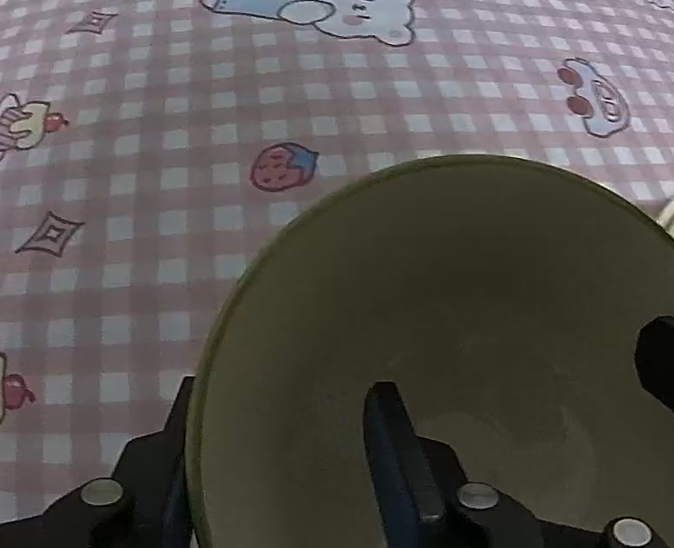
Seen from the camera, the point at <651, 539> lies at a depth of 6 cm.
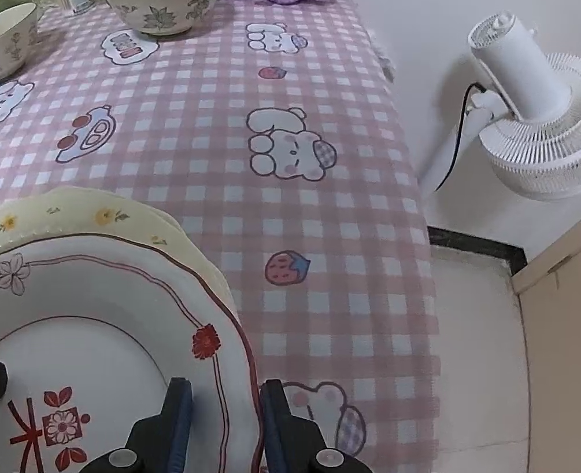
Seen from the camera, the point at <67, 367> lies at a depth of 12 cm.
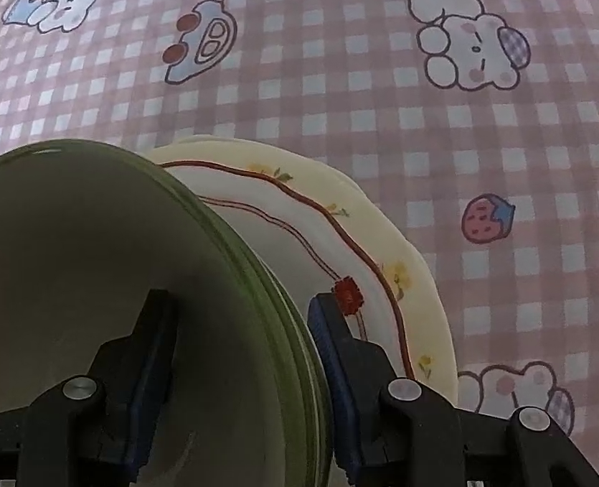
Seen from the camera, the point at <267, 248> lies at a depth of 16 cm.
